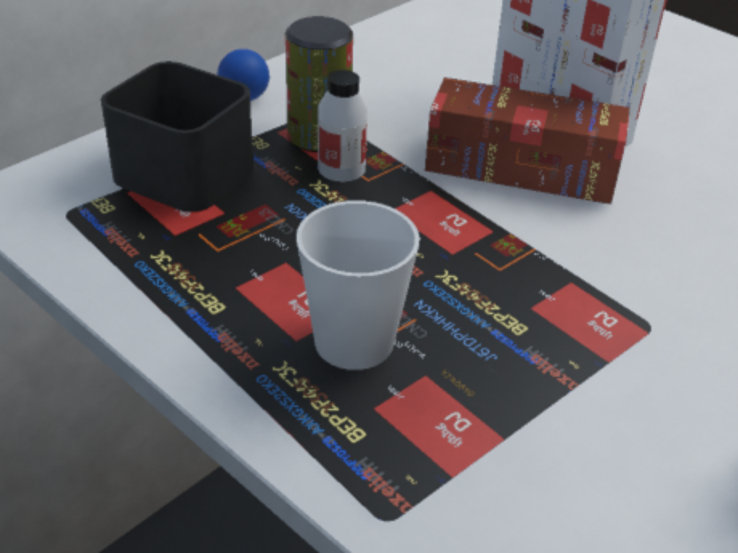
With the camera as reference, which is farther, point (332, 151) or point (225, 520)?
point (225, 520)

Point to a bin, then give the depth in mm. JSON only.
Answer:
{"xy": [178, 156], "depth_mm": 864}

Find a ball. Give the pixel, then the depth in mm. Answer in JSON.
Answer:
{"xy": [246, 71], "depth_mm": 1022}

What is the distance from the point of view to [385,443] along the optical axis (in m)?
0.700

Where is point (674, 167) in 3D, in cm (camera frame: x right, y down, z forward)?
(31.5, -11.2, 99.4)

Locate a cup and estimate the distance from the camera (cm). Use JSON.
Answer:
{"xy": [353, 300], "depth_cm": 69.6}

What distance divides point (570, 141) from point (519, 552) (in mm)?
419

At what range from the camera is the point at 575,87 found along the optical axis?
0.971 metres

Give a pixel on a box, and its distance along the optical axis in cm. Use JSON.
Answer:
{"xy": [581, 10], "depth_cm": 92.5}

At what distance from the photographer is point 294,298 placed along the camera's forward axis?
0.816 metres

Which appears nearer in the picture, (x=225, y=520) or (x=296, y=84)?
(x=296, y=84)

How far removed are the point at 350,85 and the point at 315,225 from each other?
211 mm

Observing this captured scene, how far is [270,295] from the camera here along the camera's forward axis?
2.684ft

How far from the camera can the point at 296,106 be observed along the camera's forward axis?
0.959 m

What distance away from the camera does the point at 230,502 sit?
173.4cm

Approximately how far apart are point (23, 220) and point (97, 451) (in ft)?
2.356

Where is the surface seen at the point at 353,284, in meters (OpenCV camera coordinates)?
(-0.011, 0.006, 0.683)

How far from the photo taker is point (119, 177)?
3.023ft

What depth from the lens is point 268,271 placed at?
842mm

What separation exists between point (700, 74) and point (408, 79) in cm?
35.4
